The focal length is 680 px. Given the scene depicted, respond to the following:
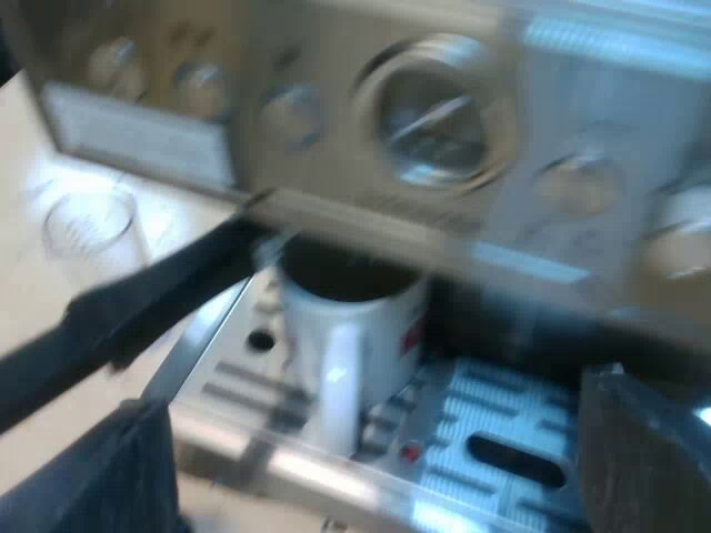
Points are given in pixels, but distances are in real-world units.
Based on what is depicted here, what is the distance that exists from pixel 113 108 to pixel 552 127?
0.475ft

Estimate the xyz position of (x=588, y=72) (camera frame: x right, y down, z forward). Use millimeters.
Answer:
(52, -48, 161)

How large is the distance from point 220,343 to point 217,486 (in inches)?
3.41

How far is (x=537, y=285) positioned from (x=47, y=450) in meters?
0.351

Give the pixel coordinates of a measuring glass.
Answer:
[89, 228]

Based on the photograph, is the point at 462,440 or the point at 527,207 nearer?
the point at 527,207

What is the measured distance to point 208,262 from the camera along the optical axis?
10.61 inches

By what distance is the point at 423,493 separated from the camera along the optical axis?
356mm

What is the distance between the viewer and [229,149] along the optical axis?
0.224 metres

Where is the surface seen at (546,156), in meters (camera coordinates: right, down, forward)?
(0.048, -0.033, 0.181)

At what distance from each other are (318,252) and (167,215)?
0.883 feet

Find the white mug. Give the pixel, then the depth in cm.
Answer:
[350,333], 31.8 cm

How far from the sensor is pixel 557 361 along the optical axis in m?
0.403

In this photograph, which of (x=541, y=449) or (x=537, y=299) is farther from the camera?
(x=541, y=449)

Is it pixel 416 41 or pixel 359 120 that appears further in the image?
pixel 359 120

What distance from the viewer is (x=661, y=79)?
0.155 meters

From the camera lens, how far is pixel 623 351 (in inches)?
15.27

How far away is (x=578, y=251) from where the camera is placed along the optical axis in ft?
0.658

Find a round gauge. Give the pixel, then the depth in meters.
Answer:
(433, 117), 0.187 meters

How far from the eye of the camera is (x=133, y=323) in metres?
0.255
